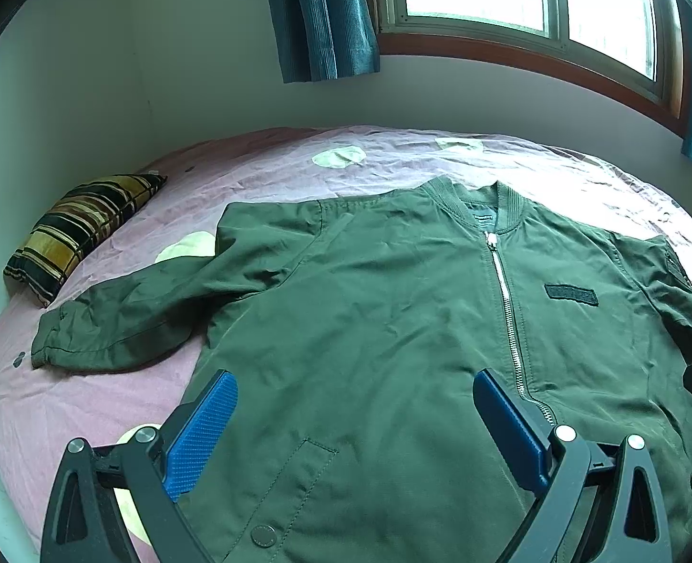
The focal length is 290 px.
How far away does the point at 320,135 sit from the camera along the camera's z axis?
0.631 m

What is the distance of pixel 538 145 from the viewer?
0.541m

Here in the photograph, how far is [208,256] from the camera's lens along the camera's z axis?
0.344 meters

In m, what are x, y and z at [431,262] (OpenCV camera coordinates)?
(0.087, -0.019, 0.288)

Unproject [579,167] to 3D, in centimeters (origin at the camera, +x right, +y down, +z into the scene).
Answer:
(52.9, -26.9, 46.9)

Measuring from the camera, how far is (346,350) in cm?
21.4

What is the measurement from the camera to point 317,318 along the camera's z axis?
0.236 metres

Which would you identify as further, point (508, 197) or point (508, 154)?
point (508, 154)

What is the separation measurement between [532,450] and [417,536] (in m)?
0.096

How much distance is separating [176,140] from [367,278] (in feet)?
3.325

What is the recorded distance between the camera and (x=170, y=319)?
0.729 feet

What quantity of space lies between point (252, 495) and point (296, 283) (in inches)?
7.30

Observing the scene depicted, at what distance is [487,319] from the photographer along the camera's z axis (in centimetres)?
23.2

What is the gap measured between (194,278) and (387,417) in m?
0.197

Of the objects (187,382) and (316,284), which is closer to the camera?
(187,382)

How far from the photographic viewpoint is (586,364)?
18.2 cm

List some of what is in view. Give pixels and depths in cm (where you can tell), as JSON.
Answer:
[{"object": "bed", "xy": [399, 161], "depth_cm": 49.6}, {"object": "zipper", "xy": [507, 305], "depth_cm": 24.1}, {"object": "pocket snap", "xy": [263, 536], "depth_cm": 11.0}, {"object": "striped pillow", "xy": [81, 228]}, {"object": "collar", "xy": [476, 204], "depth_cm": 37.6}]

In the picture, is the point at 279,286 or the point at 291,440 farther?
the point at 279,286
